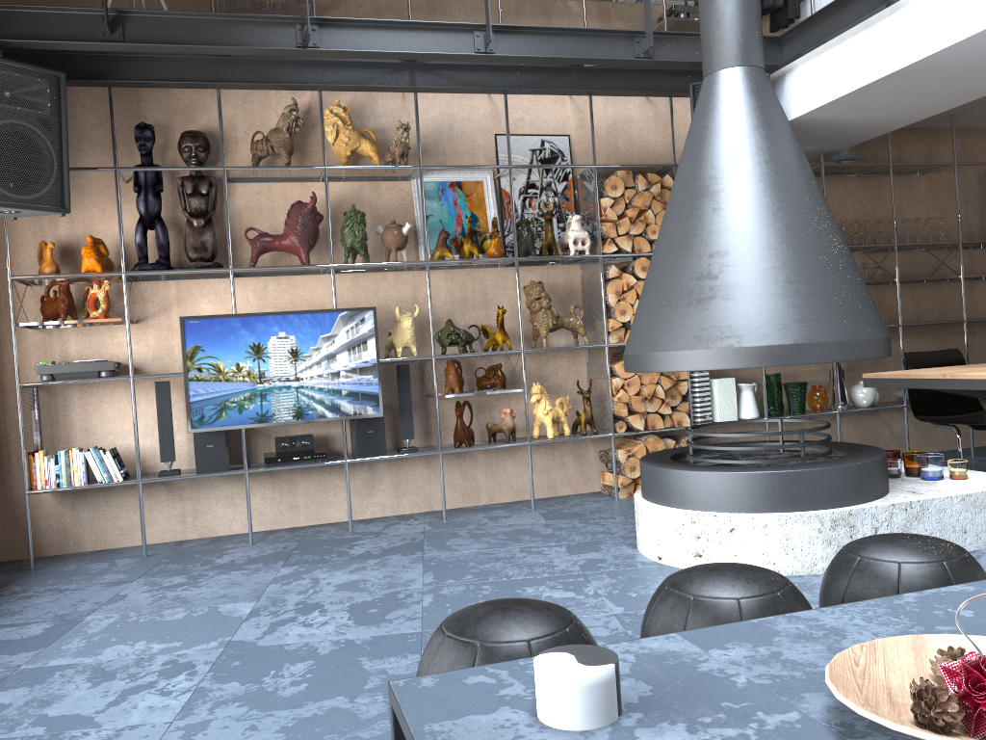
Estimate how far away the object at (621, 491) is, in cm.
561.2
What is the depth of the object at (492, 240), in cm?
538.2
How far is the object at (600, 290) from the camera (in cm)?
559.7
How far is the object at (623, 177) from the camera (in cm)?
562.0
